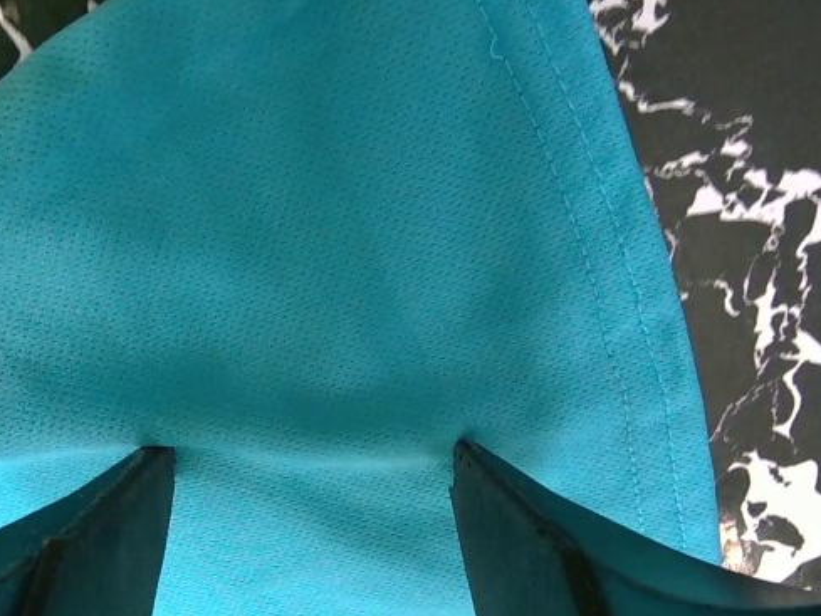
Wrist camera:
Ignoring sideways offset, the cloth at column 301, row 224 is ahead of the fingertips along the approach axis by 0.021 m.
